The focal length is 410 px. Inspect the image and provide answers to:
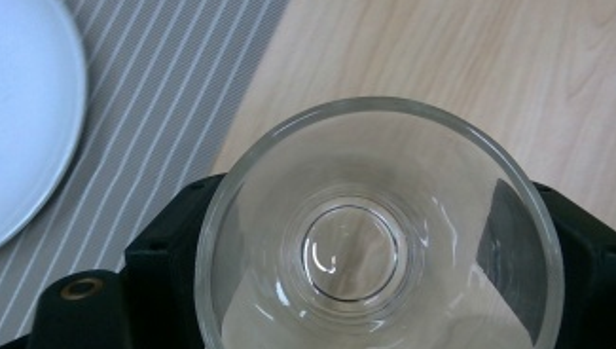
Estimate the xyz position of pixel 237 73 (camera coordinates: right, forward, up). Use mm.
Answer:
(-42, 252, 61)

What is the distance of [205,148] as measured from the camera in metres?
0.24

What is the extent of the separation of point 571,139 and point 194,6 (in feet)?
0.78

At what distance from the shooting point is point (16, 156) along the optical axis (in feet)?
0.82

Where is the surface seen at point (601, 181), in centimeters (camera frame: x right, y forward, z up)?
(15.9, 21.4, -0.3)

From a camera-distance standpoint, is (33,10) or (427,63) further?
(33,10)

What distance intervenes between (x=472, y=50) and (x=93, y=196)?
23.8cm

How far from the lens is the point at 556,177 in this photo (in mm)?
217

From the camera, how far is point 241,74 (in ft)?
0.82

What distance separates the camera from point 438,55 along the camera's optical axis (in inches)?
9.40

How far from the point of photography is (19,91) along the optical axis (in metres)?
0.26

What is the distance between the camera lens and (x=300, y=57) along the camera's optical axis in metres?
0.25

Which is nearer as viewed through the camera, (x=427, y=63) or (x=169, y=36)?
(x=427, y=63)

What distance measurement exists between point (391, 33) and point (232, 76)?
0.10 metres

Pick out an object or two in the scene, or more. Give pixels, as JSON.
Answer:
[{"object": "clear glass tumbler", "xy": [380, 268]}]

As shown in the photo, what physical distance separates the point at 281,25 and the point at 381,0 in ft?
0.20

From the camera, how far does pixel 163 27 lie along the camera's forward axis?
0.26 m
